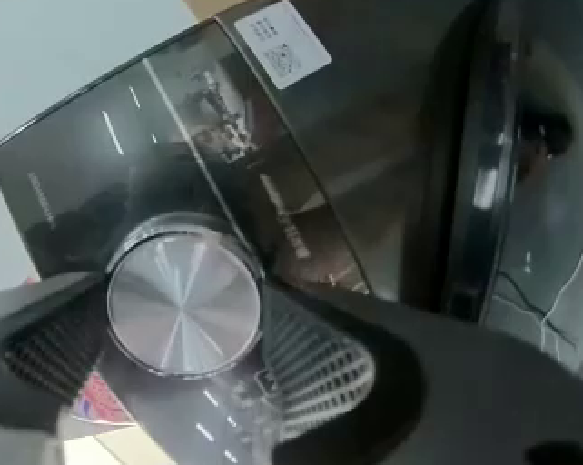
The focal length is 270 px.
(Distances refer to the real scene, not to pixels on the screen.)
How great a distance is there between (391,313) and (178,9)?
1.002 meters

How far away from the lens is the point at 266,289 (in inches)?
4.12

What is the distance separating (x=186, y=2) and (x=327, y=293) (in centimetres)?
99.1

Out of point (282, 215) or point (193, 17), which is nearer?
point (282, 215)

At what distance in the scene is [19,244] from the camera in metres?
0.638

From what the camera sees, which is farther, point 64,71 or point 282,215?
point 64,71

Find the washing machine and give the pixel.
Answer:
(393, 137)

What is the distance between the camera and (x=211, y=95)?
101 millimetres

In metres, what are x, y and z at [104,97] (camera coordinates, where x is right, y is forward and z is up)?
(-0.077, 0.087, 0.055)

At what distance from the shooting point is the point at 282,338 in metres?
0.102

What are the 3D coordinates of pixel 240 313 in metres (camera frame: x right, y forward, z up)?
(-0.018, 0.106, -0.031)

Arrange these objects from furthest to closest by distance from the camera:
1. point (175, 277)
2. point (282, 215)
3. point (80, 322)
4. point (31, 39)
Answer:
point (31, 39), point (282, 215), point (175, 277), point (80, 322)

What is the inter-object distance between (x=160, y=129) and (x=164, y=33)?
87.4 cm

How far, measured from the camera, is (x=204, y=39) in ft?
0.341

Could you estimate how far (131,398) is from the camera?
0.120 meters

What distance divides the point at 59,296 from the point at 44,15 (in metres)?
1.088

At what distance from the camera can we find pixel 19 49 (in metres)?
0.458

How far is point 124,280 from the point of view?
92 mm
